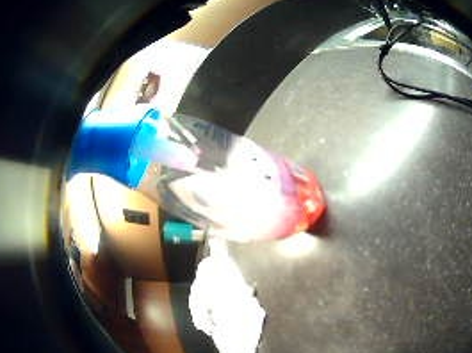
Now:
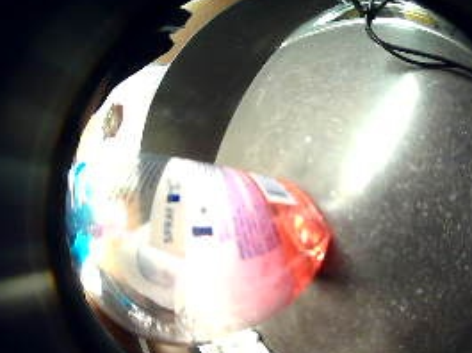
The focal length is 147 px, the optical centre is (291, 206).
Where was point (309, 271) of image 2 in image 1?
[308, 220]
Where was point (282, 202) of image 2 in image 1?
[300, 174]
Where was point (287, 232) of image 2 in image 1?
[301, 191]
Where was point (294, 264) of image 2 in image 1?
[301, 210]
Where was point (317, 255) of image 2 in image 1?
[315, 213]
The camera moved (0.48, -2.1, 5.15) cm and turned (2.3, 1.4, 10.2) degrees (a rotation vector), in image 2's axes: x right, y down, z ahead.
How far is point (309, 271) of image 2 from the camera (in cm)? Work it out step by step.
In image 1: (308, 220)
Lens distortion: too large to triangulate
Estimated depth ≈ 7.5 cm
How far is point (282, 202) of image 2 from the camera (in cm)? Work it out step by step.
In image 1: (300, 174)
Lens distortion: small
Without the rotation = (300, 174) rotated by (-2.3, -1.4, -10.2) degrees = (291, 179)
Parallax in y = 179 - 202 = -23 px
Pixels from centre = 179 - 206 = -27 px
Depth = (focal length × move down - pixels from centre × move ahead) / parallax = (147 × (-2.1) - (-27) × 5.15) / (-23) = (-308.7 - (-139.05)) / (-23) = -169.65 / (-23) = 7.4 cm
